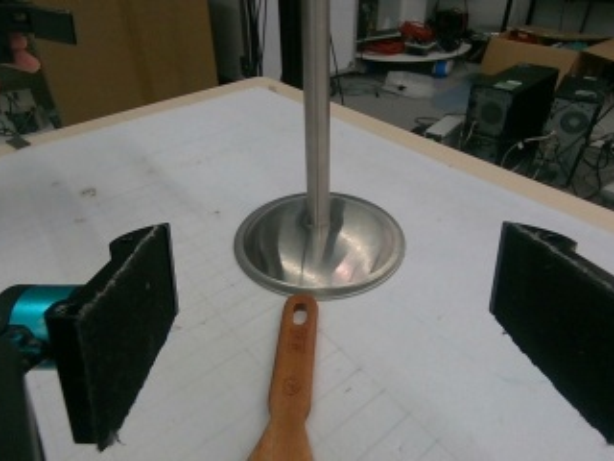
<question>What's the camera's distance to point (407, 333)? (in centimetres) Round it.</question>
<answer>28 centimetres</answer>
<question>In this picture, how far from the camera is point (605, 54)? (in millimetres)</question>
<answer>2084 millimetres</answer>
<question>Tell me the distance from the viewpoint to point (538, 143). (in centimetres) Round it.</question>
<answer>159 centimetres</answer>
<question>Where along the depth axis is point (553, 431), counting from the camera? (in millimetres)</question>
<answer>225 millimetres</answer>
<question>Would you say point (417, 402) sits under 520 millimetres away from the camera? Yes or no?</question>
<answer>yes</answer>
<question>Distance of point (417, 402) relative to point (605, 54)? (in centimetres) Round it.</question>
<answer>250 centimetres</answer>
